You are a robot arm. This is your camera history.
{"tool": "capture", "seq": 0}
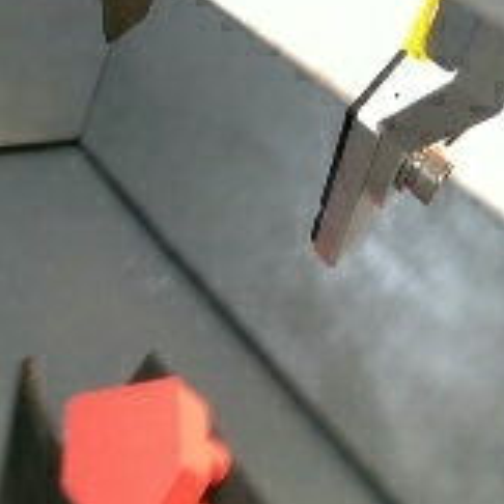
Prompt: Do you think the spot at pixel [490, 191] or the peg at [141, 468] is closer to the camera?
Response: The peg at [141, 468].

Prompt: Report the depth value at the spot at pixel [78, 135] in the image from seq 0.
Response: 51.9cm.

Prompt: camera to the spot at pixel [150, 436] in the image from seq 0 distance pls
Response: 19.6cm.

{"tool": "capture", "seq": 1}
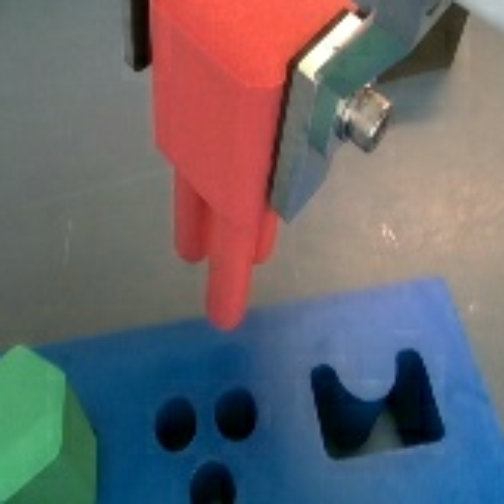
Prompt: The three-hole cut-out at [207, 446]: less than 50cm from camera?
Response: Yes.

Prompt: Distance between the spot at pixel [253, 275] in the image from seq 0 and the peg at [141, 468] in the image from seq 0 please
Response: 25.6cm.

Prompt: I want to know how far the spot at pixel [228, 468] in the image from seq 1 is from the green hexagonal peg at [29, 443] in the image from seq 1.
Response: 8.4cm.

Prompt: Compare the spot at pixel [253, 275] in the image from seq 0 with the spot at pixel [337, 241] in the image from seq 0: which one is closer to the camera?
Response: The spot at pixel [337, 241] in the image from seq 0.

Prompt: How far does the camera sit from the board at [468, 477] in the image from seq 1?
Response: 21.0cm.

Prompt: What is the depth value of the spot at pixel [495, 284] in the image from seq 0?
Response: 41.7cm.

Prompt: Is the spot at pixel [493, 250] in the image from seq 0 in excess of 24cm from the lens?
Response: Yes.

